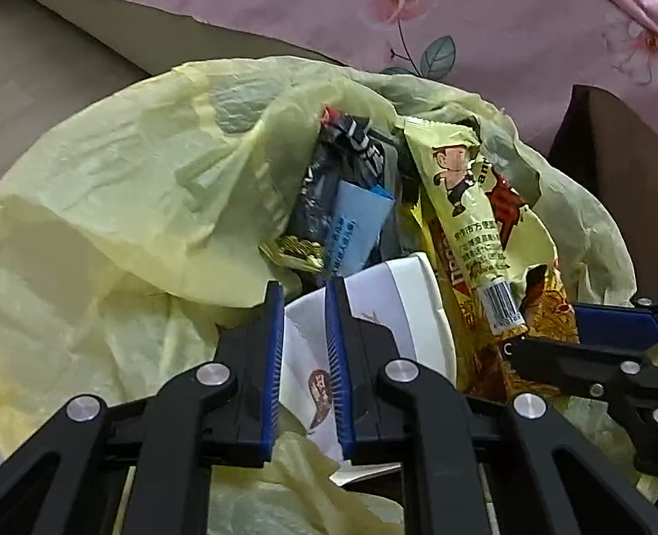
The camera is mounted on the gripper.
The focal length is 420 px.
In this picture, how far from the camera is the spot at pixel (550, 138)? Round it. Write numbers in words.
forty-five centimetres
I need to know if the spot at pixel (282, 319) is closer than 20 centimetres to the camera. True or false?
true
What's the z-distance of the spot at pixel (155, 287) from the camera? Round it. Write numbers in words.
eleven centimetres
